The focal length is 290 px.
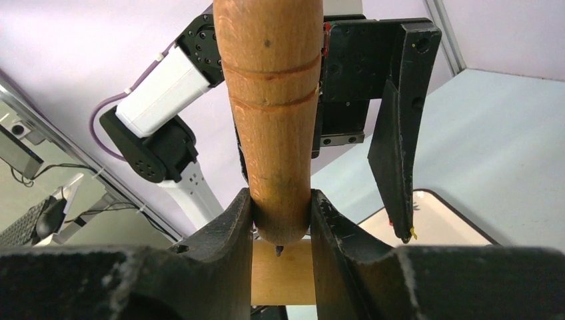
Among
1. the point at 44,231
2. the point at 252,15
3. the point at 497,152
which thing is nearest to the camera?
the point at 252,15

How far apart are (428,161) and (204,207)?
474mm

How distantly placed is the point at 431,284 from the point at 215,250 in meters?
0.056

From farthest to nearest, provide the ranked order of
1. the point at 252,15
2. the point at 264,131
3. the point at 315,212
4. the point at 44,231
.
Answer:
the point at 44,231
the point at 315,212
the point at 264,131
the point at 252,15

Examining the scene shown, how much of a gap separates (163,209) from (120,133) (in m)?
0.577

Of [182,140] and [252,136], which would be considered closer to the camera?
[252,136]

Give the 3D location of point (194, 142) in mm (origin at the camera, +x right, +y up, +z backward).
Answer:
(-152, 32, -479)

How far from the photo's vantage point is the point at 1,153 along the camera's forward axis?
0.683 meters

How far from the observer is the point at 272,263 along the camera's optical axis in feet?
0.554

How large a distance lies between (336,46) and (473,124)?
0.596 meters

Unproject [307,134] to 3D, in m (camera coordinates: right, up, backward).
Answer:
(0.008, 0.009, -0.096)

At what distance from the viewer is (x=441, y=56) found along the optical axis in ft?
2.757

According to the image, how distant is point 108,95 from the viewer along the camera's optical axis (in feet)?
2.443

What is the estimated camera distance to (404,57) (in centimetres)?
15.7

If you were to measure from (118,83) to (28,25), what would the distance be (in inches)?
8.29

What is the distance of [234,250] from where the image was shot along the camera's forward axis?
8.1 centimetres

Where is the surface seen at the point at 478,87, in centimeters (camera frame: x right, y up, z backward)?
(48.2, 18.3, -70.5)

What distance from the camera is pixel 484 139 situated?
0.572 meters

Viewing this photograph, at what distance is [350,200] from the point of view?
679mm

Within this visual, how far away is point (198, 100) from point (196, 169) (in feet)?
1.185

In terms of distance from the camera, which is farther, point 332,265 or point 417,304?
point 332,265

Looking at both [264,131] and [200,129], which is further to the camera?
[200,129]

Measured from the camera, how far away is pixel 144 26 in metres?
0.691
